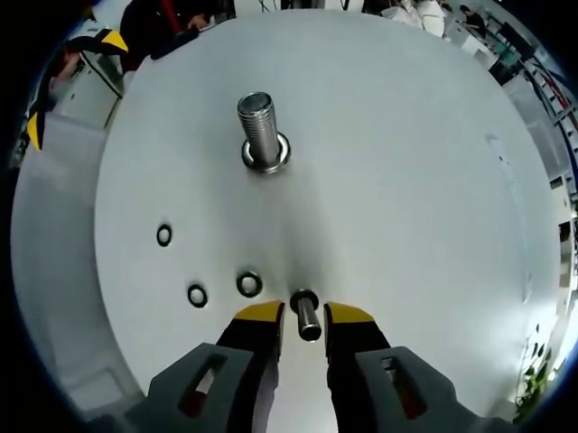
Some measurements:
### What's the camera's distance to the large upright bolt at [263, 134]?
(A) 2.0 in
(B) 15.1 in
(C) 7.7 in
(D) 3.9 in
D

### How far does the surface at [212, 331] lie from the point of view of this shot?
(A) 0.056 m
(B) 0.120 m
B

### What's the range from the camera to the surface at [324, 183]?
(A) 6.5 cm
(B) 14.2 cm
B

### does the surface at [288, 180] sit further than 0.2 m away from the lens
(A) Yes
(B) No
B

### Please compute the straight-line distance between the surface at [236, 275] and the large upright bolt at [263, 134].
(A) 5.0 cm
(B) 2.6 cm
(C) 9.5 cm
C

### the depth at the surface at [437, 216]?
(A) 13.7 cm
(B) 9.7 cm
A

